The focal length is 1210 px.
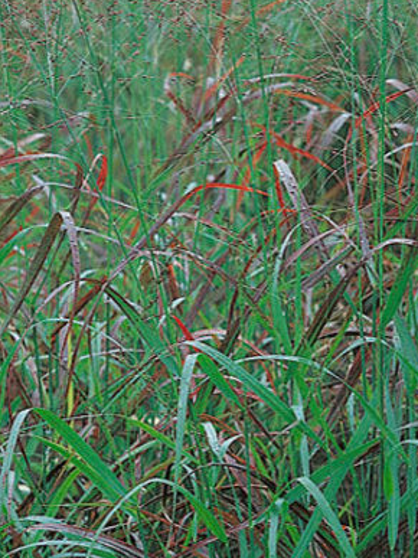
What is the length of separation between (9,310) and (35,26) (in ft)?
1.45

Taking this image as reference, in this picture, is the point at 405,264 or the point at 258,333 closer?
the point at 405,264

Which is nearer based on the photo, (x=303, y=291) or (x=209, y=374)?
(x=209, y=374)

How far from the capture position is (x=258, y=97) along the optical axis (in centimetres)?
201

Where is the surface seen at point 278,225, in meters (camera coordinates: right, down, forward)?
(0.10, -0.07, 1.65)

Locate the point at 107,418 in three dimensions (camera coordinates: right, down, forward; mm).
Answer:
(-133, 182, 1614)

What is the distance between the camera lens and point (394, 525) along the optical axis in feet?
4.14

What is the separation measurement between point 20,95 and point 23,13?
20cm

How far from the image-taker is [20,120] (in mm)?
1659

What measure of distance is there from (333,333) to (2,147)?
1.26 m

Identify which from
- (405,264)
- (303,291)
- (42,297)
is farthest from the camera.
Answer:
(42,297)

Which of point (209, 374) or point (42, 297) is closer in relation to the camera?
point (209, 374)

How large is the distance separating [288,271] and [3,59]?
500mm

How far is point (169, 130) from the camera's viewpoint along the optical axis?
2.85 meters

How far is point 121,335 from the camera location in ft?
5.88

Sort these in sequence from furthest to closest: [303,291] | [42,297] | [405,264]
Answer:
[42,297]
[303,291]
[405,264]

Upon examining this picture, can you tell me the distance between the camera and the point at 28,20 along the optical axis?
1.59m

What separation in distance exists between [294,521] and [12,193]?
117 cm

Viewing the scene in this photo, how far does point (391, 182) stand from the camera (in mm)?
1698

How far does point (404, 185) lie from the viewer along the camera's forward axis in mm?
1597

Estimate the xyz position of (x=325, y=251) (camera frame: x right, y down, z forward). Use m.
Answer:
(0.14, -0.03, 1.48)

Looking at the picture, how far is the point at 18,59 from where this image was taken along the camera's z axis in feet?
5.48

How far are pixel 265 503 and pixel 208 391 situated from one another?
0.52ft
